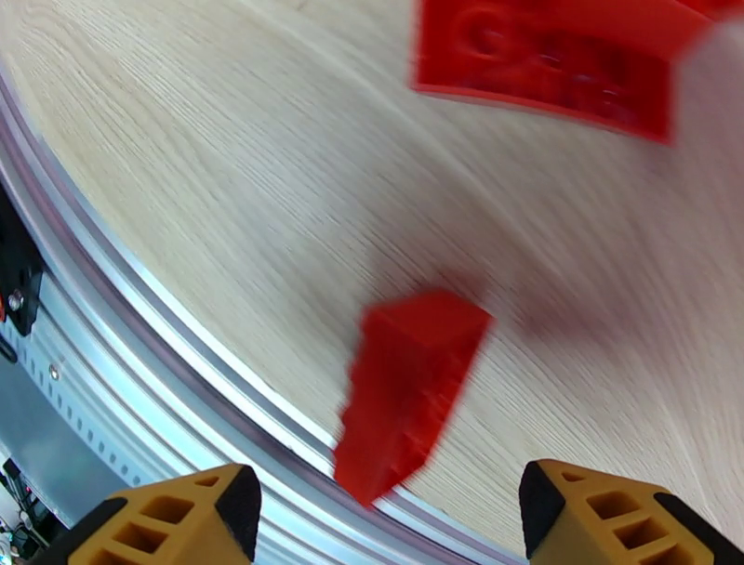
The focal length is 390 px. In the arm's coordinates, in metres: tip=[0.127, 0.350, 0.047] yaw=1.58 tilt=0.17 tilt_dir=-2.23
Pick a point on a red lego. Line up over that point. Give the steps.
Red lego: pixel (409, 390)
Going straight down, the gripper lands at: (398, 461)
Offset right in the picture: about 0.002 m
Offset up in the picture: about 0.024 m
Picture right, in the arm's axes = (cos(yaw), sin(yaw)) = (cos(1.58), sin(1.58)) = (-0.009, 1.000)
Picture up, in the arm's axes = (-sin(yaw), cos(yaw)) = (-1.000, -0.009)
Move = offset right * picture right + offset up * picture up = 0.002 * (-0.009, 1.000) + 0.024 * (-1.000, -0.009) = (-0.024, 0.002) m
New position = tip + move = (0.127, 0.350) + (-0.024, 0.002) = (0.103, 0.352) m
Distance to move = sqrt((-0.024)^2 + 0.002^2) = 0.024 m
Lined up before moving (within 0.02 m)? 0.024 >= 0.02, so no
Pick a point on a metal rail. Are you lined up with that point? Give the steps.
Metal rail: pixel (93, 298)
Going straight down, the gripper lands at: (398, 461)
Offset right in the picture: about -0.144 m
Offset up in the picture: about 0.026 m
Picture right, in the arm's axes = (cos(yaw), sin(yaw)) = (cos(1.58), sin(1.58)) = (-0.009, 1.000)
Picture up, in the arm's axes = (-sin(yaw), cos(yaw)) = (-1.000, -0.009)
Move = offset right * picture right + offset up * picture up = -0.144 * (-0.009, 1.000) + 0.026 * (-1.000, -0.009) = (-0.025, -0.144) m
New position = tip + move = (0.127, 0.350) + (-0.025, -0.144) = (0.102, 0.206) m
Distance to move = sqrt((-0.025)^2 + (-0.144)^2) = 0.146 m
Lined up (within 0.02 m)? 0.146 >= 0.02, so no
